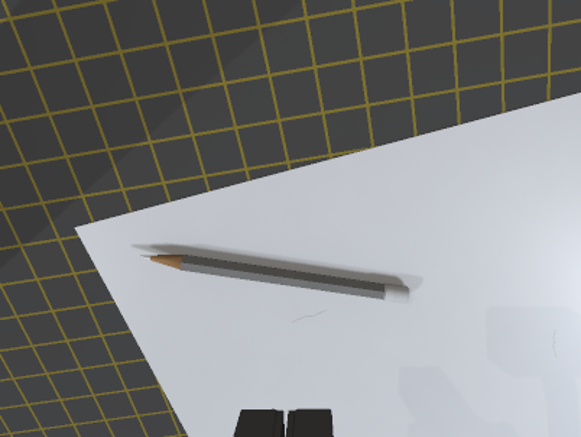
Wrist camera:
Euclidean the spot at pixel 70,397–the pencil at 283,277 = 15.3 cm
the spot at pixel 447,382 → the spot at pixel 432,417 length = 2.7 cm
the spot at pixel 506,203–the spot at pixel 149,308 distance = 18.9 cm
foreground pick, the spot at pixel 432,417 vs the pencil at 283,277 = The pencil at 283,277
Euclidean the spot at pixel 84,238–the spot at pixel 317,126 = 12.7 cm
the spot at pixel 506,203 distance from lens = 20.7 cm
